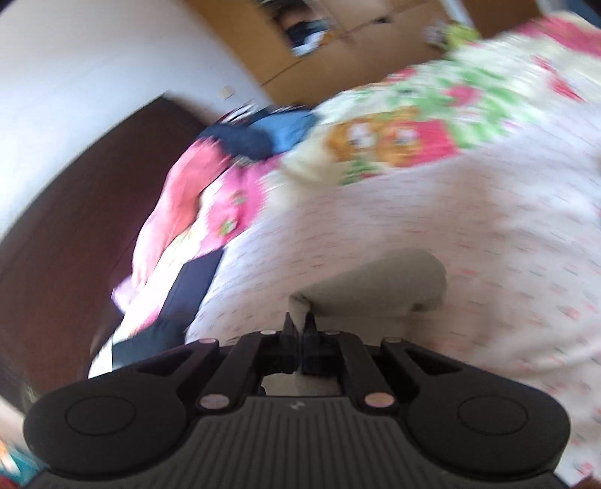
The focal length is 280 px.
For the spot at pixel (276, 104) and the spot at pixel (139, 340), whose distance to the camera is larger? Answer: the spot at pixel (276, 104)
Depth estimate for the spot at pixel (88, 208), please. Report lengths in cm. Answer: 80.4 centimetres
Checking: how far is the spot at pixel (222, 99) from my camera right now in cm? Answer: 173.0 centimetres
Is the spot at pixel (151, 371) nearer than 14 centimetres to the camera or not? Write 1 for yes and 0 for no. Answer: 1
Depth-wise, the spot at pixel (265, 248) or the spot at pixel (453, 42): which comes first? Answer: the spot at pixel (265, 248)
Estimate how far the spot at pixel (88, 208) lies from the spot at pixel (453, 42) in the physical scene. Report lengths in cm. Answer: 216.3 centimetres
